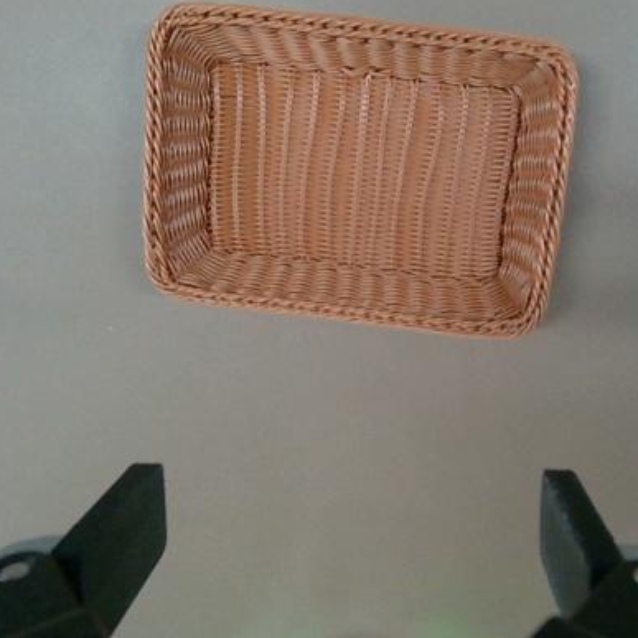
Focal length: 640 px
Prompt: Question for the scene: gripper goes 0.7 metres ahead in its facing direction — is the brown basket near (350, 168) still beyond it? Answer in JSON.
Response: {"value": false}

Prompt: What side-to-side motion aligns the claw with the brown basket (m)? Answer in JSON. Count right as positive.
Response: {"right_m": -0.030}

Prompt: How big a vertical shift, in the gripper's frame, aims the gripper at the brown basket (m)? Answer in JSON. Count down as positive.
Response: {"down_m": -0.110}

